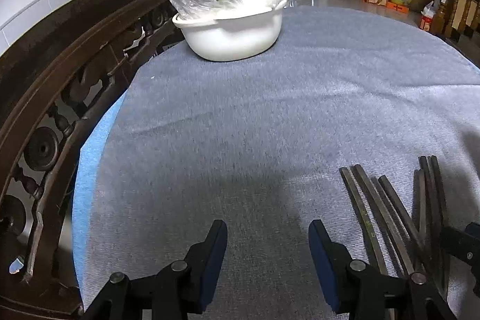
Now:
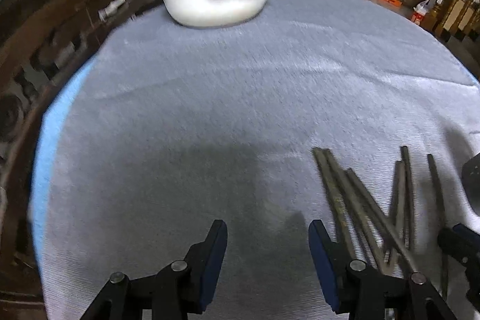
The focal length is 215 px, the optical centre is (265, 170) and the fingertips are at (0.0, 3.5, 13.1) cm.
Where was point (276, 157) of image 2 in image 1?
[306, 179]
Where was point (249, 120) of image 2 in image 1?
[279, 148]
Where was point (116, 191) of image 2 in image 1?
[157, 217]
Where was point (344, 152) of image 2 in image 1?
[367, 169]
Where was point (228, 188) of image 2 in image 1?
[264, 211]
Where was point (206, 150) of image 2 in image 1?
[242, 178]
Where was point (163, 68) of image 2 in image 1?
[193, 102]
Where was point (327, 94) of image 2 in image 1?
[347, 116]
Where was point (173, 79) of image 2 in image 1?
[204, 113]
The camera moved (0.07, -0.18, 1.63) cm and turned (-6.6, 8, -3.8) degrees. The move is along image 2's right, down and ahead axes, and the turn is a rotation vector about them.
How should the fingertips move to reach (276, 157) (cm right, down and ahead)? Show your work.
Match in image 1: (306, 179)
Lens distortion: small
Corrected for the turn = (306, 179) rotated by (6.6, -8, 3.8) degrees = (276, 156)
Shift in y = 156 - 157 = -1 px, too small to triangulate
Depth ≈ 16.2 cm
Right of the camera = (x - centre x) × depth / focal length = (276 - 265) × 16.2 / 215 = 0.8 cm
Down from the camera = (y - centre y) × depth / focal length = (157 - 170) × 16.2 / 215 = -1.0 cm
From the fingertips = (right, down, depth) - fingertips = (0.8, -1.0, 16.2) - (0.0, 3.5, 13.1) = (0.8, -4.5, 3.1) cm
If I closed now, would that point be between the fingertips? no
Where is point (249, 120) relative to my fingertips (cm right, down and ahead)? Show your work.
Match in image 1: (279, 148)
Lens distortion: small
Corrected for the turn = (279, 148) rotated by (6.6, -8, 3.8) degrees = (251, 123)
Shift in y = 123 - 120 = 3 px, too small to triangulate
Depth ≈ 17.6 cm
Right of the camera = (x - centre x) × depth / focal length = (249 - 265) × 17.6 / 215 = -1.3 cm
Down from the camera = (y - centre y) × depth / focal length = (120 - 170) × 17.6 / 215 = -4.1 cm
From the fingertips = (right, down, depth) - fingertips = (-1.3, -4.1, 17.6) - (0.0, 3.5, 13.1) = (-1.3, -7.6, 4.5) cm
If I closed now, would that point be between the fingertips? no
